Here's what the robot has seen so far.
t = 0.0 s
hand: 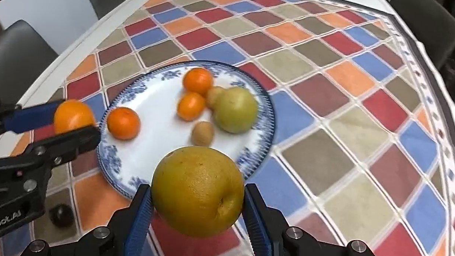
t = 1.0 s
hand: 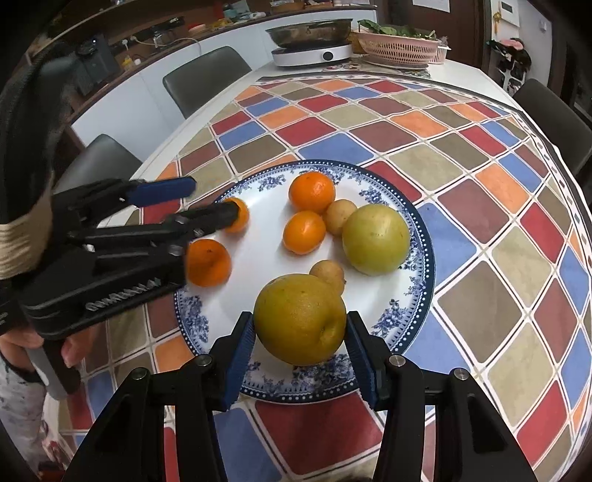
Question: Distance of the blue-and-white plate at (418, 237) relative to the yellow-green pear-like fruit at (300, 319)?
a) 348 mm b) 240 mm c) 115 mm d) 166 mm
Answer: c) 115 mm

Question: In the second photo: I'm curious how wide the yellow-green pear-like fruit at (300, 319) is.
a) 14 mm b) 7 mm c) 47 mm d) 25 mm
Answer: c) 47 mm

